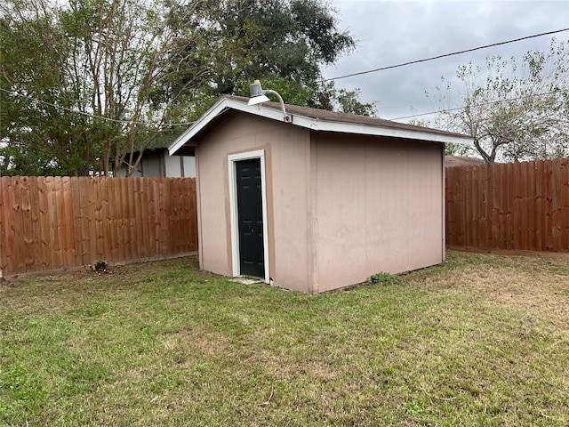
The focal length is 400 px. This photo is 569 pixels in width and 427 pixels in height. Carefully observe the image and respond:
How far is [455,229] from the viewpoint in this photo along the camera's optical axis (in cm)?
912

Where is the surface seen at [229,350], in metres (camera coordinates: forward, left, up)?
(3.53, 0.49, -1.23)

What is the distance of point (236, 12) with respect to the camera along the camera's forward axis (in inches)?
594

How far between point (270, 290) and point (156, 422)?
10.8ft

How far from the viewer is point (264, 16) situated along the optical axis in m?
16.5

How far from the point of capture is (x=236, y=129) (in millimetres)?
6582

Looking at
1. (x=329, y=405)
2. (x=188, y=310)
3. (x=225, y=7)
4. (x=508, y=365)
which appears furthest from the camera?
(x=225, y=7)

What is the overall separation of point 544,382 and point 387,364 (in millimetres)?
1090

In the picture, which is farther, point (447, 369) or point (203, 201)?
point (203, 201)

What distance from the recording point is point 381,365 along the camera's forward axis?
314cm

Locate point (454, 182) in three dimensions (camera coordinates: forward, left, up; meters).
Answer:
(9.01, -3.88, 0.70)

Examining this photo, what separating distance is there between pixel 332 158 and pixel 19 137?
8.99 metres

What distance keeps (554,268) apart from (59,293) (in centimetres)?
798

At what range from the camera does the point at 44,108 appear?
30.4 ft

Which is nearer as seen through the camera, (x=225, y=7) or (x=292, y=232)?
(x=292, y=232)

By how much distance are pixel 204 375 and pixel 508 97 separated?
1657 centimetres

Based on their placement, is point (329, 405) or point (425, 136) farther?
point (425, 136)

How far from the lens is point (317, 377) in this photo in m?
3.00

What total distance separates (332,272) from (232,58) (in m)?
9.23

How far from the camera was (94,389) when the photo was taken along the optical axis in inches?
115

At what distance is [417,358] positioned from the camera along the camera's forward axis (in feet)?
10.7

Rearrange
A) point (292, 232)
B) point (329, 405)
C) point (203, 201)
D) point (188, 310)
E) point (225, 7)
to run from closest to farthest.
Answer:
point (329, 405), point (188, 310), point (292, 232), point (203, 201), point (225, 7)

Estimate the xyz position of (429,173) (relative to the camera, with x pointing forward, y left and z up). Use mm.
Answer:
(7281, -2679, 745)
